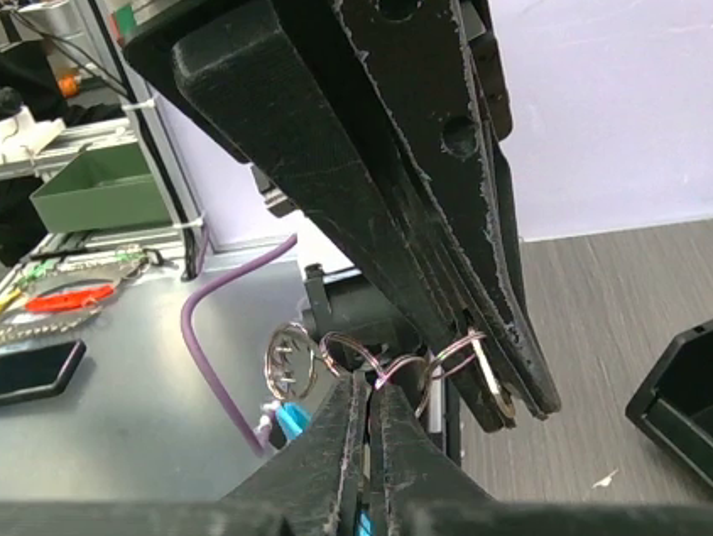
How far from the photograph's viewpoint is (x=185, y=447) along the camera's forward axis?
0.556m

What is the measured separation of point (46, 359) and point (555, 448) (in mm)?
519

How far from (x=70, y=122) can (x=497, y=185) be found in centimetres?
145.7

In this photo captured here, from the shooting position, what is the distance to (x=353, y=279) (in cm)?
44.5

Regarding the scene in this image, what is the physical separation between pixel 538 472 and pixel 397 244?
0.363m

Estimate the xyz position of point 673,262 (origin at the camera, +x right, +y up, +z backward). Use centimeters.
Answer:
(30.2, 0.5, -61.9)

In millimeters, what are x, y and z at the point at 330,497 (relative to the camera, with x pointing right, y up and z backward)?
(-3, -29, -83)

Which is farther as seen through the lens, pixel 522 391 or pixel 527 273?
pixel 527 273

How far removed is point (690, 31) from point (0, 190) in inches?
53.34

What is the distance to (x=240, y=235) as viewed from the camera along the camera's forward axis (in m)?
0.826

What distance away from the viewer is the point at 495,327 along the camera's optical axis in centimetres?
15.8

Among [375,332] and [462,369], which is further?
[375,332]

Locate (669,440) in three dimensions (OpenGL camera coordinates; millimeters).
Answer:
(205, -113, -417)

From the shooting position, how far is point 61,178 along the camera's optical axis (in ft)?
3.302

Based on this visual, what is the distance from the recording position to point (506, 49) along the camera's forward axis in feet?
2.195

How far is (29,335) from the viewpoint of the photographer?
75.6cm

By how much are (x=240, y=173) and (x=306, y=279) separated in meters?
0.370

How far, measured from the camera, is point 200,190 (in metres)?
0.798

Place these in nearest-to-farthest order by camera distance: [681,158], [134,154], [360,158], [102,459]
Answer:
[360,158] → [102,459] → [681,158] → [134,154]

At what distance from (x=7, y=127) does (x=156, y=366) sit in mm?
833

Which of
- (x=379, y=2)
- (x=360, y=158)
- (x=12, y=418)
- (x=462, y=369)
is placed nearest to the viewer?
(x=379, y=2)

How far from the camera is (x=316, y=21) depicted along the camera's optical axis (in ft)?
0.419

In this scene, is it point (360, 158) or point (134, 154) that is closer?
point (360, 158)
